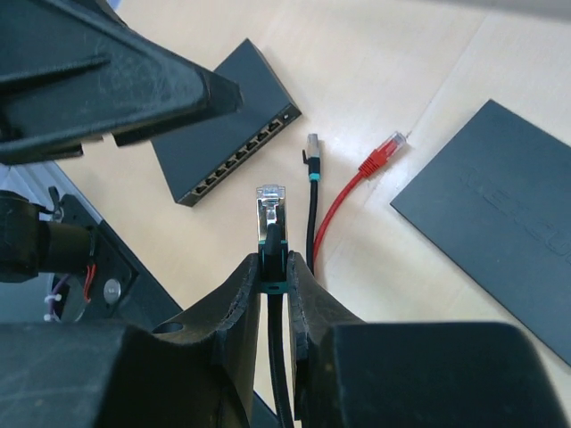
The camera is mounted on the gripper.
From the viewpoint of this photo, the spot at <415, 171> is 28.1 cm away.
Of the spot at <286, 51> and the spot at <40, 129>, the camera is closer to the spot at <40, 129>.
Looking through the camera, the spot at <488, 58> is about 27.0 cm away.
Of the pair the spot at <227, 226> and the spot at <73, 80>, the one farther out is the spot at <227, 226>.
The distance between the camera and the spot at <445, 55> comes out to 28.6 cm.
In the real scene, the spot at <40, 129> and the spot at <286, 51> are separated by 29.1 cm, point to point.
